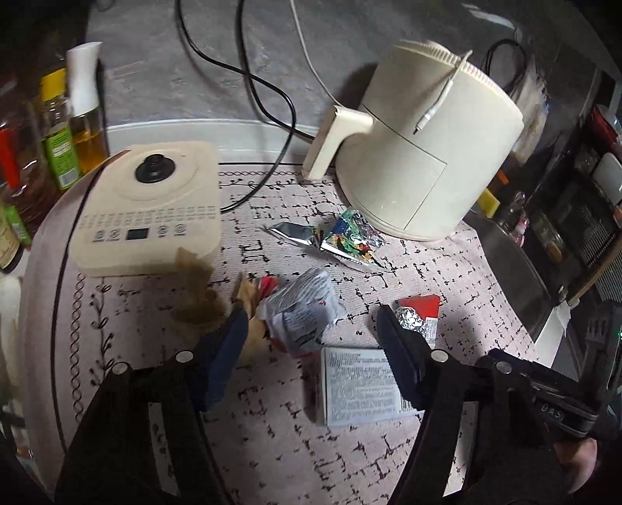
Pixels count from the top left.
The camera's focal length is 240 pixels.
Looking through the camera, the spot at pixel (345, 431) is about 15.3 cm away.
Of the spot at pixel (411, 255) and the spot at pixel (311, 350), the one farther from the camera is the spot at pixel (411, 255).
By my estimate, the spot at pixel (390, 350) is 9.4 cm from the camera.
Seen from the camera, of the spot at pixel (248, 106) and the spot at pixel (191, 346) the further one is the spot at pixel (248, 106).
The distance between the lens and the spot at pixel (221, 98) is 30.0 cm.
The straight-line distance between the spot at pixel (191, 346) and the spot at pixel (221, 98) is 34.4 cm.
Straight-line distance, the spot at pixel (248, 106) to the spot at pixel (311, 350): 36.1 cm.
